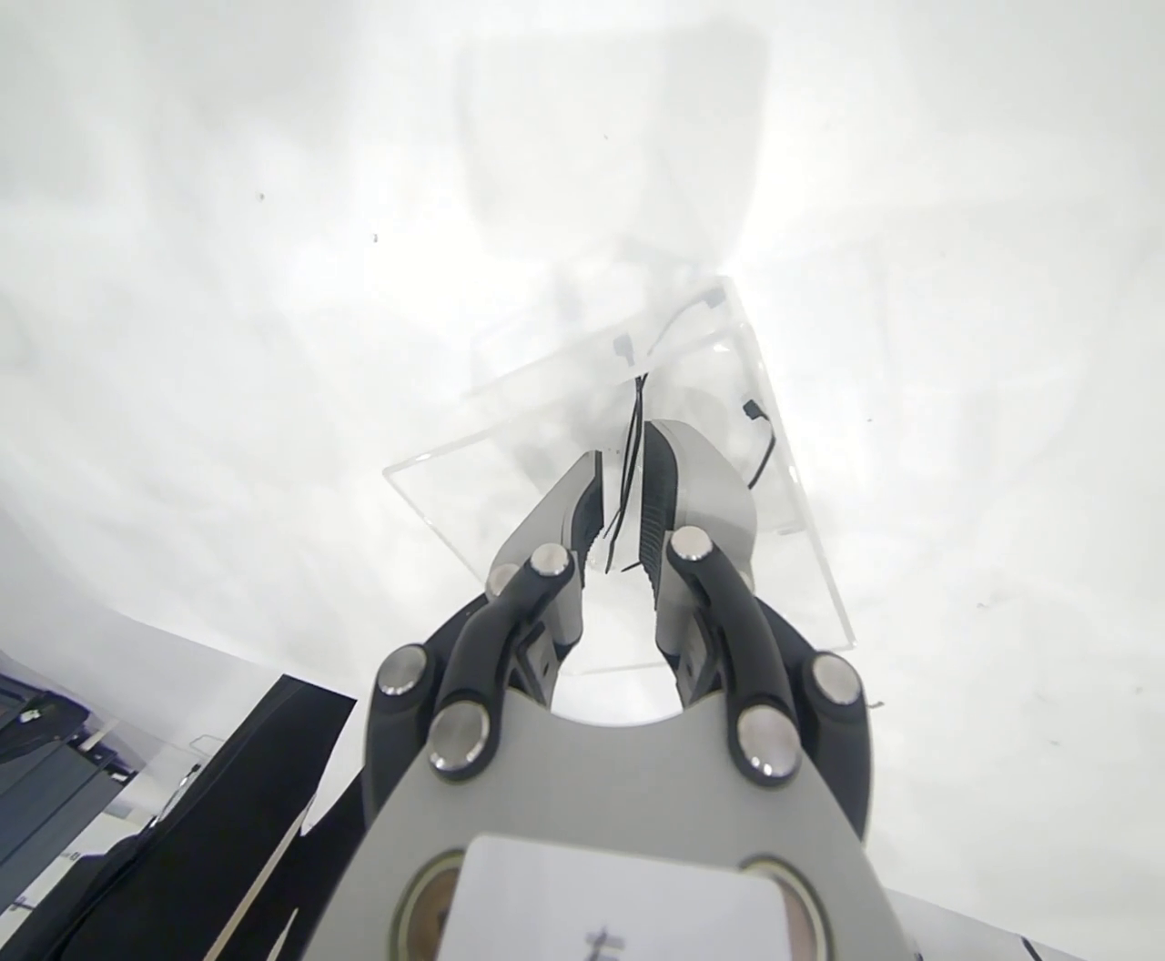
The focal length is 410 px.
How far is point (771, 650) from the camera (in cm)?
6.9
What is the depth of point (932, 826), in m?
0.237
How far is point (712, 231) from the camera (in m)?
0.099
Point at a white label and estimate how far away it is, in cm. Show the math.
Pixel: (618, 895)
Endpoints: (453, 899), (785, 899)
Size in pixels = 785 - 453 = 332 px
Physical size ≈ 3.8 cm
Distance from the camera = focal length * physical size / size in pixels = 410 * 3.8 / 332 = 4.7 cm
